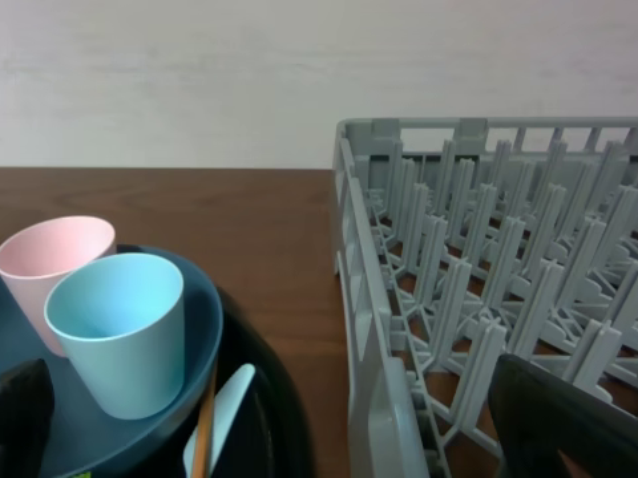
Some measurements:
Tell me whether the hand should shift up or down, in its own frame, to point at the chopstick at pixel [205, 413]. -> Down.
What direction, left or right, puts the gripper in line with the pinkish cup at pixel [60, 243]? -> Left.
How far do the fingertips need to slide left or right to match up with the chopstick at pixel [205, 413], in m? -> Left by 0.038 m.
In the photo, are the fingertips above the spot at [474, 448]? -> Yes.
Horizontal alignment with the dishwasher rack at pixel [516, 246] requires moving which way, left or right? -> Right.
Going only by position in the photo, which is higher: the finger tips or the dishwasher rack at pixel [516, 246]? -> The dishwasher rack at pixel [516, 246].
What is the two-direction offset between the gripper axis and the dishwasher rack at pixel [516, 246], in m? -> Right by 0.170 m and down by 0.059 m.
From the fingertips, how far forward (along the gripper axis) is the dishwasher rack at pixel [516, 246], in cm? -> 20.0 cm.
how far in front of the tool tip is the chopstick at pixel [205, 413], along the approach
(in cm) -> 11.0 cm.
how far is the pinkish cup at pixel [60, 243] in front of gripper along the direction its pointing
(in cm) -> 20.5 cm.
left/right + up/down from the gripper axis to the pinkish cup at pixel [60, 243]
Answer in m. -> Left by 0.152 m and down by 0.061 m.
